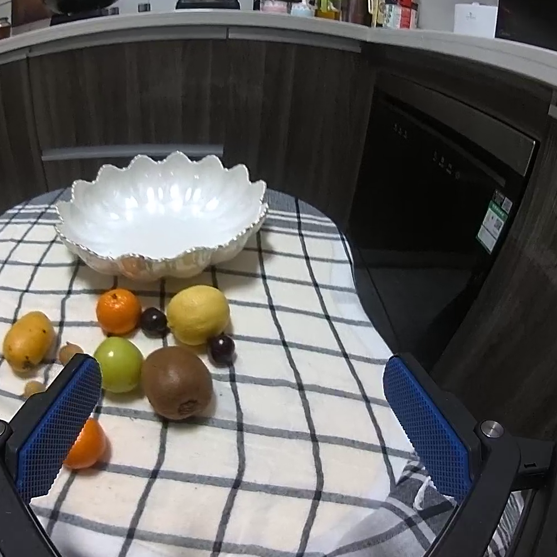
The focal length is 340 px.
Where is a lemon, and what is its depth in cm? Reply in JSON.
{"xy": [198, 313], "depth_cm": 30.4}
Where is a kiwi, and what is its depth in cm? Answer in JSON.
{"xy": [176, 383], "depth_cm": 24.0}
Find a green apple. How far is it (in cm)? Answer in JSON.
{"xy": [120, 360], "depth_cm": 25.9}
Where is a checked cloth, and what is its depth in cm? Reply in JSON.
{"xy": [299, 486], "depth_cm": 21.4}
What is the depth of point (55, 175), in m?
0.98
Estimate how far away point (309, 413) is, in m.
0.27
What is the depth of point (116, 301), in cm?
32.4
